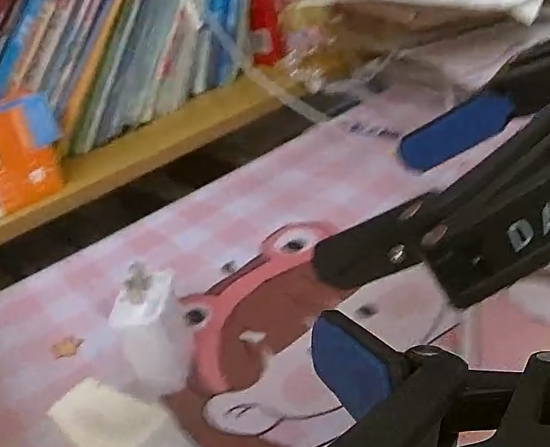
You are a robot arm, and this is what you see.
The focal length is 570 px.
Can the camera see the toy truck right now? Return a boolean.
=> false
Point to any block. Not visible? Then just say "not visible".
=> <105, 419>
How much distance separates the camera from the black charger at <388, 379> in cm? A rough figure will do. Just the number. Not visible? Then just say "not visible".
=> not visible
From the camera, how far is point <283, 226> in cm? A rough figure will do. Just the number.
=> 42
